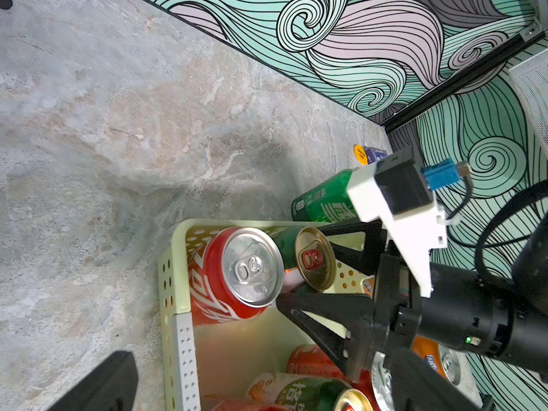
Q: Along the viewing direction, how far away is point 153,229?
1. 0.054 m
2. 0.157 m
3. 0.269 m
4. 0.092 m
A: 3. 0.269 m
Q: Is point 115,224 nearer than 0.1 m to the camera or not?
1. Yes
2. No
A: 2. No
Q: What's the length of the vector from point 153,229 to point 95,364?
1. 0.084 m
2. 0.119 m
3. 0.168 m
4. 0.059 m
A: 2. 0.119 m
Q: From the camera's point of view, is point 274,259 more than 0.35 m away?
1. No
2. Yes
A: 1. No
